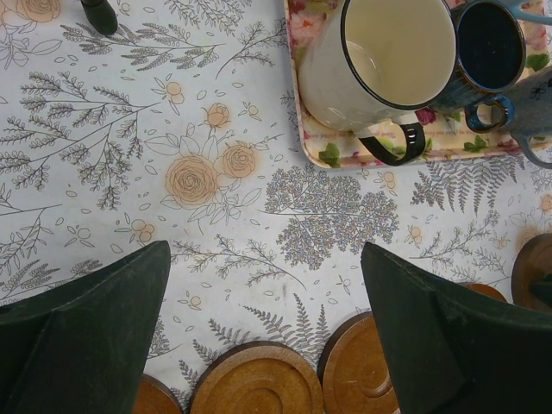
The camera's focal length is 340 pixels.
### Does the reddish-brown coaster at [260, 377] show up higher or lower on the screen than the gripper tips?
lower

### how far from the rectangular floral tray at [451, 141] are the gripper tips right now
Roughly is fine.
0.27 m

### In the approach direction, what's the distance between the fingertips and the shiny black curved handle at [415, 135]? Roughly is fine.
0.10 m

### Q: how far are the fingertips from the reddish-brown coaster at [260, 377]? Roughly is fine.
0.16 m

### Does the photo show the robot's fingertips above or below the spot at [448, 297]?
above

